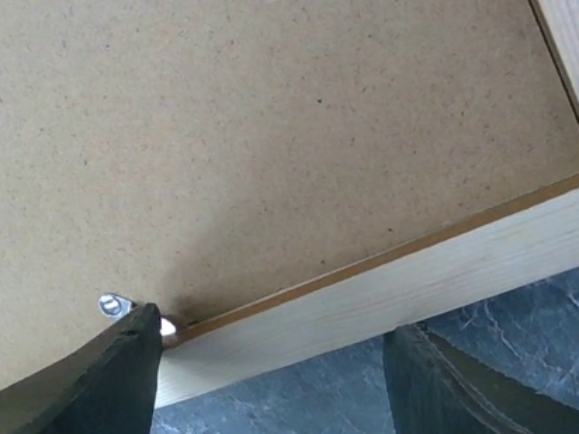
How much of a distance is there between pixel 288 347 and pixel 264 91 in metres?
0.061

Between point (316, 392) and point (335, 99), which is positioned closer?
point (335, 99)

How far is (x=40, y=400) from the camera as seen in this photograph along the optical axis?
0.085 meters

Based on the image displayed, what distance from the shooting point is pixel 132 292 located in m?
0.166

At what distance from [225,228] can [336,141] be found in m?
0.036

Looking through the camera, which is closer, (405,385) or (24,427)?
(24,427)

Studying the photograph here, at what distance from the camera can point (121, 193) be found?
157 mm

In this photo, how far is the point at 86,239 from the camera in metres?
0.163

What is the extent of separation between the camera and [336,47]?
0.438ft

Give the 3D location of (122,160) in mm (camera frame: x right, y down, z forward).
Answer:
(-42, -14, 154)

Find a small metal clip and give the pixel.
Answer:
[113, 305]

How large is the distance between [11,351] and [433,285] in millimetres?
128

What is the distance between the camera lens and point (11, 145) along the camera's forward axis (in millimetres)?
158

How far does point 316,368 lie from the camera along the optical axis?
163 millimetres

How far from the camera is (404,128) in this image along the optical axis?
5.35 inches

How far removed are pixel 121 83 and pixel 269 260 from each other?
5.6 centimetres

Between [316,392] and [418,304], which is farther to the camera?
[316,392]

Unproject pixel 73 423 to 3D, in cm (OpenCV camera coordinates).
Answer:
(-3.0, 2.9, 8.3)
